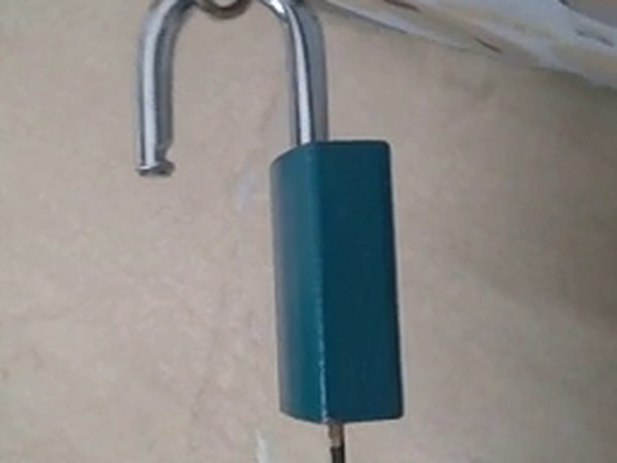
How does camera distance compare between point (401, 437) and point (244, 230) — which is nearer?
point (401, 437)

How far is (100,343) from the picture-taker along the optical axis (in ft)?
0.589

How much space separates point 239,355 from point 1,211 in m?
0.083

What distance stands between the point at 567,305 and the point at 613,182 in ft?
0.053

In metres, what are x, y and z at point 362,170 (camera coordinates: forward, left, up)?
(0.083, -0.005, 0.005)

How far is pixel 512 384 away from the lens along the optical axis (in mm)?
120

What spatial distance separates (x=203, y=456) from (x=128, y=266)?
4.0 centimetres

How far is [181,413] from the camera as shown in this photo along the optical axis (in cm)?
16.1

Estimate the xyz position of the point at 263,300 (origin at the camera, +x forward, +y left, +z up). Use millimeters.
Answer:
(152, 7, -11)

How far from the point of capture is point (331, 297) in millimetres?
81

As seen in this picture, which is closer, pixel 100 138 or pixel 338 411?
pixel 338 411

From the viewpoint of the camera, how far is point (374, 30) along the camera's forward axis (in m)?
0.144

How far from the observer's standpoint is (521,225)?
122 millimetres

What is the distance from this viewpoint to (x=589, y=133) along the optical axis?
0.118 meters

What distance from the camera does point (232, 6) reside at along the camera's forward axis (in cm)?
10.4

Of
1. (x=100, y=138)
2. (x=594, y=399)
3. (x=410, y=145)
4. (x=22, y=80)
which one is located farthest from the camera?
(x=22, y=80)

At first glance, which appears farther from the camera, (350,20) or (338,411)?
(350,20)

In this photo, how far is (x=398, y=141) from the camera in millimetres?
138

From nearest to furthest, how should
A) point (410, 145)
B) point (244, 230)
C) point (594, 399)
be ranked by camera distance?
point (594, 399), point (410, 145), point (244, 230)

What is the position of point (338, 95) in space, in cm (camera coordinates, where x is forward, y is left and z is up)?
(14.7, -0.5, 2.1)

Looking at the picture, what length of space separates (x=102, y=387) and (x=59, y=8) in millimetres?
84

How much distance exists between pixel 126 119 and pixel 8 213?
4.3cm
